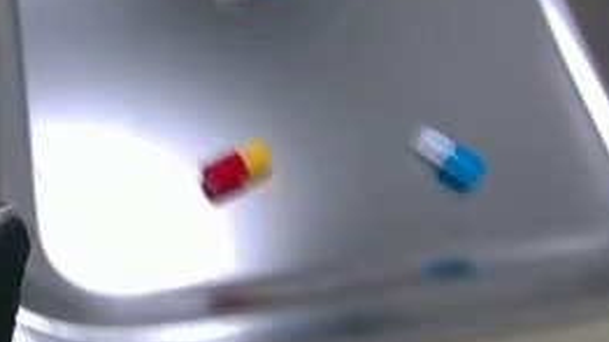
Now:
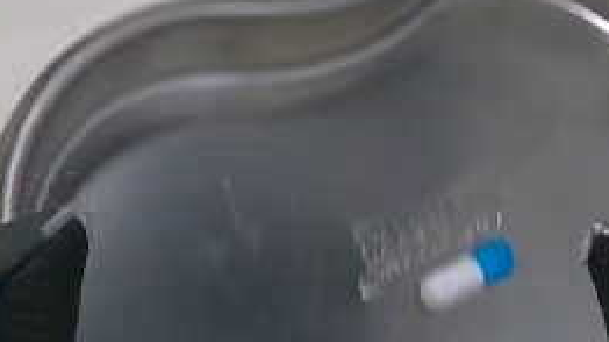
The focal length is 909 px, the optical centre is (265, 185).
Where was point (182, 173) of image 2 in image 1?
out of view
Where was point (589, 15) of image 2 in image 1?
out of view
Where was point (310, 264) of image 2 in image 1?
out of view
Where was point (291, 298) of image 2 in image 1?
out of view
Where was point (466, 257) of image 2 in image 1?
out of view
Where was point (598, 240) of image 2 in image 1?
on the gripper
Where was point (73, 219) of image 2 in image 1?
on the gripper
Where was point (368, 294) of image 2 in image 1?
out of view
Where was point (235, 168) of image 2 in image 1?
out of view
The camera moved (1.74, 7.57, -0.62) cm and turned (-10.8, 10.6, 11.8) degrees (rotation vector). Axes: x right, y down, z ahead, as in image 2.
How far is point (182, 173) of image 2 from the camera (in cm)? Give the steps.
Same point in image 1: out of view, so can't triangulate
Depth by eye ≈ 18.2 cm
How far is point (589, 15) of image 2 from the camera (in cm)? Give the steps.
Same point in image 1: out of view, so can't triangulate
Depth by eye ≈ 22.0 cm
